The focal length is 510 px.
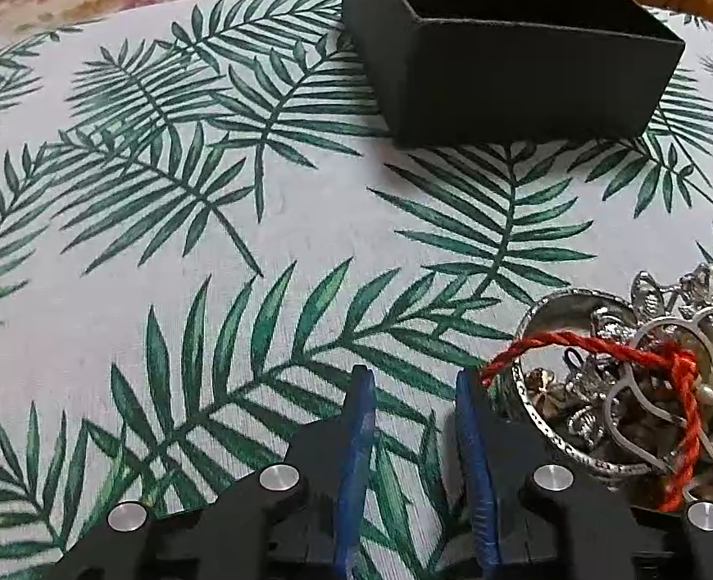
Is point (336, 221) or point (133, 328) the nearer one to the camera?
point (133, 328)

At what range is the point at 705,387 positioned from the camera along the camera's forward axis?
10.4cm

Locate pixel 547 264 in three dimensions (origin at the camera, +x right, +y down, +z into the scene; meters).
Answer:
(0.064, -0.008, 0.162)

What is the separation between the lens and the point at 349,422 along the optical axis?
10.1cm

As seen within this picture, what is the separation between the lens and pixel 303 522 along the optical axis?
0.075 metres

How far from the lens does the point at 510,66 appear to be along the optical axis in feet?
0.534

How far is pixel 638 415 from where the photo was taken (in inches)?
4.27

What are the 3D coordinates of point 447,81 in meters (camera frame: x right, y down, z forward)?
(0.031, -0.074, 0.166)

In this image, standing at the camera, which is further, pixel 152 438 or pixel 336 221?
pixel 336 221

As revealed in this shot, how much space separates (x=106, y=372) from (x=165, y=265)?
1.57 inches

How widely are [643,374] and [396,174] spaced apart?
0.371ft

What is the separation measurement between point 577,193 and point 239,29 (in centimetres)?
19.5

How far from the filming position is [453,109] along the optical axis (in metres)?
0.177

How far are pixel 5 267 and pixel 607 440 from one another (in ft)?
0.645

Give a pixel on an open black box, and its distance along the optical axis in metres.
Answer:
(500,67), 0.163 metres

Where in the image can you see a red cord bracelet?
(683,368)

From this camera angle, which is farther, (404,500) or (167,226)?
(167,226)

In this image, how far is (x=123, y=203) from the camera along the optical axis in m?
0.168

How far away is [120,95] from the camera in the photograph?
20.8cm
